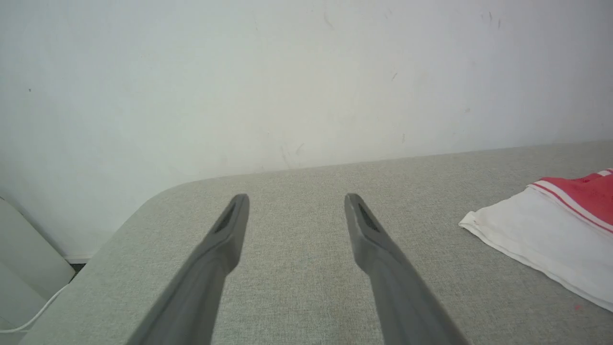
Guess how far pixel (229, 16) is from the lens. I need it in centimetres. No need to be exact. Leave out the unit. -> 41
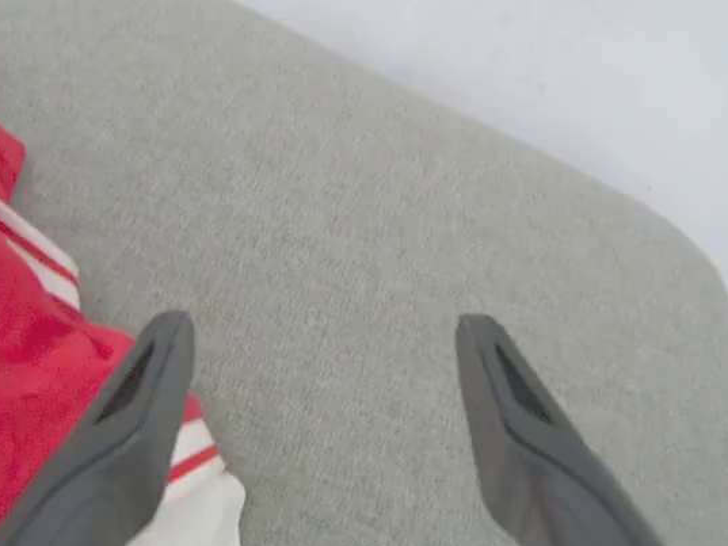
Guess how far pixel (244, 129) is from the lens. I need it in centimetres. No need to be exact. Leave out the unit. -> 32
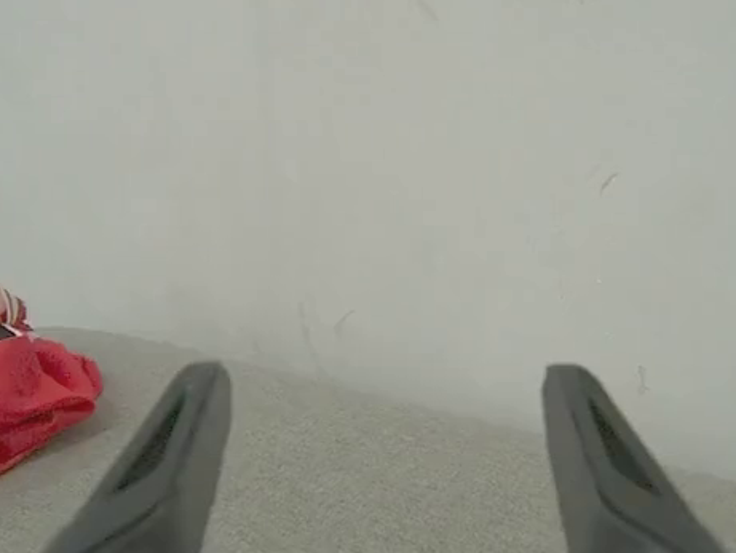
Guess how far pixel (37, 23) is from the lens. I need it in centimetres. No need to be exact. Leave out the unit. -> 66
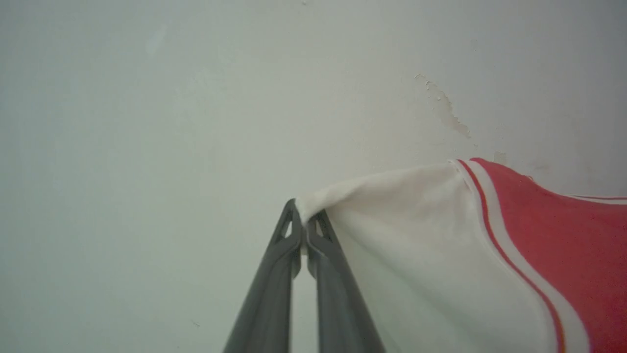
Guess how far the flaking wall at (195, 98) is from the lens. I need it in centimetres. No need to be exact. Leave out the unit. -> 26
